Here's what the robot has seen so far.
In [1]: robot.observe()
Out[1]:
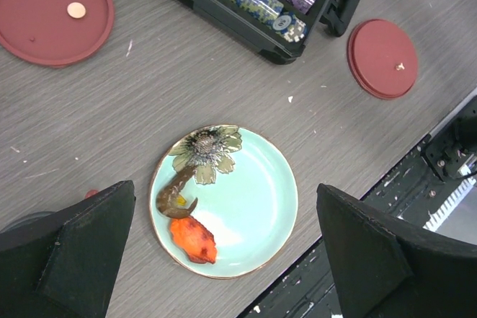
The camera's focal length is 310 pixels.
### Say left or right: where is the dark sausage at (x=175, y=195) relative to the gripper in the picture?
left

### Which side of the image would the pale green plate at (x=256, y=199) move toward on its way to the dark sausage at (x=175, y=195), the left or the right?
left

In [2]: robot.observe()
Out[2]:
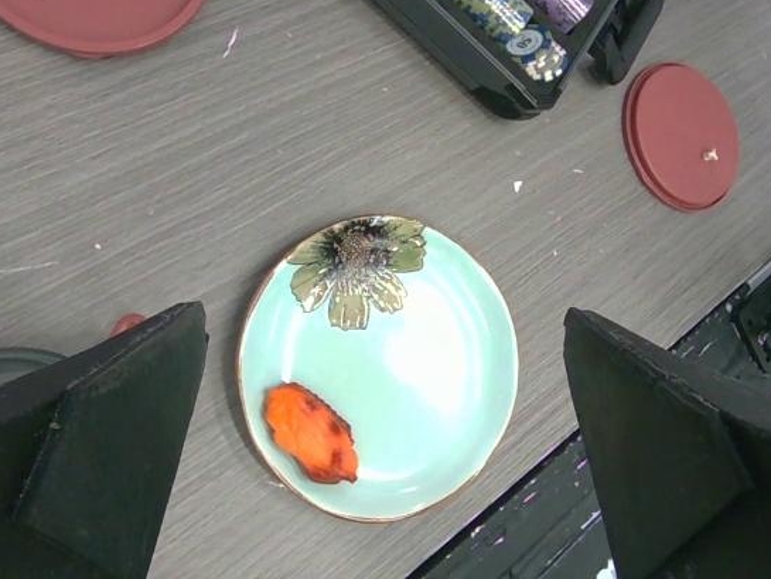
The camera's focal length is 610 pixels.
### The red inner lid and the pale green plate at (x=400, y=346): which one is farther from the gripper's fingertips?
red inner lid

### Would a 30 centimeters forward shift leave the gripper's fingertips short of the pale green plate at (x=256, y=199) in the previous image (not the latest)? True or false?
false

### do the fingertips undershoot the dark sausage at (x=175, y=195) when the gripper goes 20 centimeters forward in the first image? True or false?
false

